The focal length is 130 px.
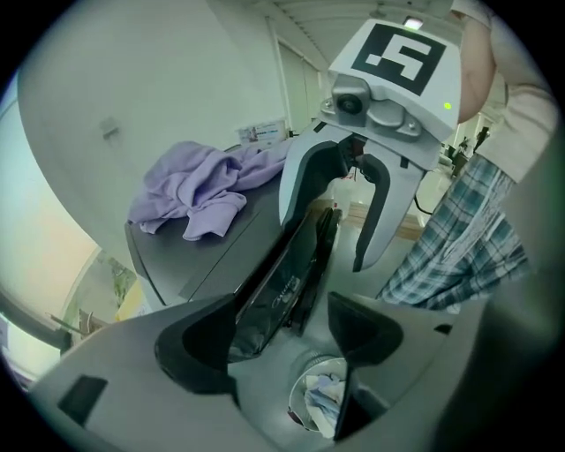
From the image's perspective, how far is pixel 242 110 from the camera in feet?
3.05

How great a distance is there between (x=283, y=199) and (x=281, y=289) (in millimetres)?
110

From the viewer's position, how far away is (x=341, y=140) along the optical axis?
0.355 feet

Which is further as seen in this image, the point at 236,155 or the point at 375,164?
the point at 236,155

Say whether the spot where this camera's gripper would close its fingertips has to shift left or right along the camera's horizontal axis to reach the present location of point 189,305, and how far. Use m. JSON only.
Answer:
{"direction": "left", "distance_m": 0.046}

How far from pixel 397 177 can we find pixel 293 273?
0.16 meters

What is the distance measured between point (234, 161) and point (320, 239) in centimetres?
24.3

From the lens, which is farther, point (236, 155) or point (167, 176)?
point (236, 155)

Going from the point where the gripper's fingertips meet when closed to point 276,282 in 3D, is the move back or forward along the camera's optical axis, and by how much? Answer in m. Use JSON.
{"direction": "forward", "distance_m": 0.036}

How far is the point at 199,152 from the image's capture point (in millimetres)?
204

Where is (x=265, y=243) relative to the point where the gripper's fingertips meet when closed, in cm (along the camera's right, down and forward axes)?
(-2.5, -3.6, 3.7)

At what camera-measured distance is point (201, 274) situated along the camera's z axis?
0.13m

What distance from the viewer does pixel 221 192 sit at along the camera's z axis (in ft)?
0.62

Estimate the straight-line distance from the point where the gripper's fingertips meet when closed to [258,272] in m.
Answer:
0.04

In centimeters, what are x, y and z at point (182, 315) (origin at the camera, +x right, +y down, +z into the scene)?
(-3.6, 3.2, 3.6)

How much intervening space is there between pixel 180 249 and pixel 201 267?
5.8 centimetres

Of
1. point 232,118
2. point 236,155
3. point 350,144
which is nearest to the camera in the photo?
point 350,144

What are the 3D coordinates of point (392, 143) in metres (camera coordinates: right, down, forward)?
(0.095, -0.072, 0.082)

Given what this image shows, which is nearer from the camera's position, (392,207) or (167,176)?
(392,207)

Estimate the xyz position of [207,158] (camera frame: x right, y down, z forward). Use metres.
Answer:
(-0.120, -0.114, 0.189)

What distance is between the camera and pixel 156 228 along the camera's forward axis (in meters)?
0.19

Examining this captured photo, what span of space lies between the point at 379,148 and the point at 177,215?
0.29 m

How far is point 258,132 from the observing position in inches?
13.36

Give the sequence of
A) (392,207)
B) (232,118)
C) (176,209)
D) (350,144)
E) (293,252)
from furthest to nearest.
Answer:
(232,118) > (176,209) > (293,252) > (350,144) > (392,207)

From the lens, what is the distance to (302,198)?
0.14 meters

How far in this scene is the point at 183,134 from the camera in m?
0.61

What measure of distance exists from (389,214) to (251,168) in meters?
0.22
